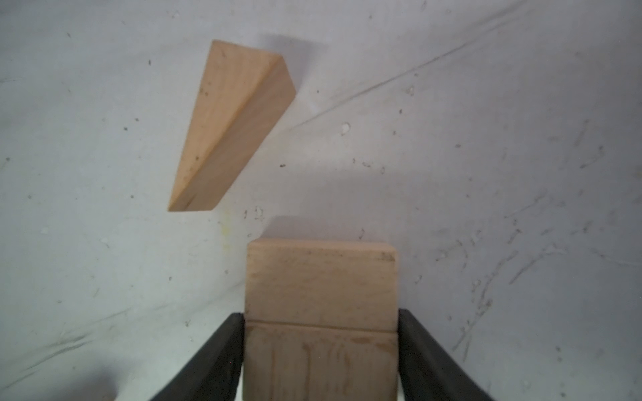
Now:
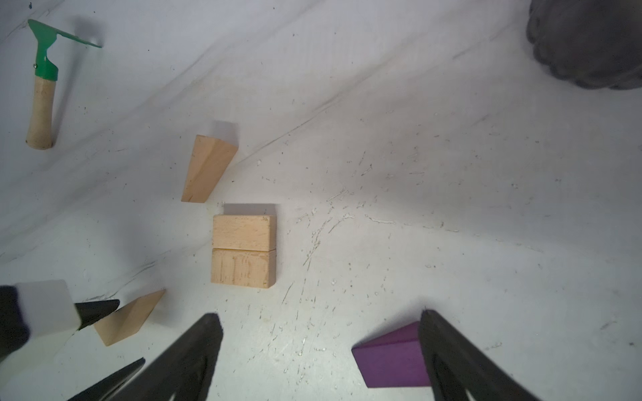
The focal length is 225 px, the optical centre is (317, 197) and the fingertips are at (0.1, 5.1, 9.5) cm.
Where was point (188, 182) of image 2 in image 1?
[190, 161]
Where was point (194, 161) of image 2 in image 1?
[206, 108]
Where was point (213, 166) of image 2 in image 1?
[247, 123]
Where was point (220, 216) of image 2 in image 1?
[264, 246]
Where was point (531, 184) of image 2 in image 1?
out of view
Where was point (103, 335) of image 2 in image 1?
out of view
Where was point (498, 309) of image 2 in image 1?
out of view
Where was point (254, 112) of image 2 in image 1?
[333, 17]
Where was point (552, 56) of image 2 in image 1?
out of view
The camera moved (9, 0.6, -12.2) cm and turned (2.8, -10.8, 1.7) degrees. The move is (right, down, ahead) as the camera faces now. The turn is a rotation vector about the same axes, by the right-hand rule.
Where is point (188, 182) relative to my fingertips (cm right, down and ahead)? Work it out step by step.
Match in image 1: (190, 161)
Lens distortion: small
With the camera's turn undone = (190, 161) rotated by (-2.8, 10.8, -1.7) degrees = (241, 178)
Parallax in x = 241 − 188 = 53 px
Pixels from centre = 241 − 317 = -76 px
Depth = (focal length × move right − pixels from centre × move ahead) / parallax = (225 × 9 − (-76) × (-12.2)) / 53 = (2025 − 927.2) / 53 = 1097.8 / 53 = 20.7 cm
Right of the camera = (x − centre x) × depth / focal length = (188 − 317) × 20.7 / 225 = -11.9 cm
Down from the camera = (y − centre y) × depth / focal length = (182 − 197) × 20.7 / 225 = -1.4 cm
Offset = (right, down, depth) − fingertips = (-11.9, -1.4, 20.7) − (0.1, 5.1, 9.5) = (-12.0, -6.5, 11.2) cm
Is that point where the fingertips would close? no
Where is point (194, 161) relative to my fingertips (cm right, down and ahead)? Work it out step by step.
Match in image 1: (206, 108)
Lens distortion: small
With the camera's turn undone = (206, 108) rotated by (-2.8, 10.8, -1.7) degrees = (254, 129)
Parallax in x = 254 − 194 = 60 px
Pixels from centre = 254 − 317 = -63 px
Depth = (focal length × move right − pixels from centre × move ahead) / parallax = (225 × 9 − (-63) × (-12.2)) / 60 = (2025 − 768.6) / 60 = 1256.4 / 60 = 20.9 cm
Right of the camera ≈ -11.5 cm
Down from the camera ≈ -3.0 cm
Offset = (right, down, depth) − fingertips = (-11.5, -3.0, 20.9) − (0.1, 5.1, 9.5) = (-11.6, -8.1, 11.4) cm
Is that point where the fingertips would close? no
